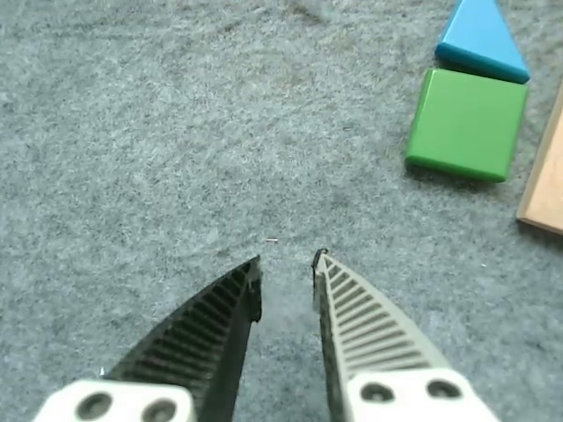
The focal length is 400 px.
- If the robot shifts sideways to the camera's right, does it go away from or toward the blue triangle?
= toward
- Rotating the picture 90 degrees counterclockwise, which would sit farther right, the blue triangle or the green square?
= the green square
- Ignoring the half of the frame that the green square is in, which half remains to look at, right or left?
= left
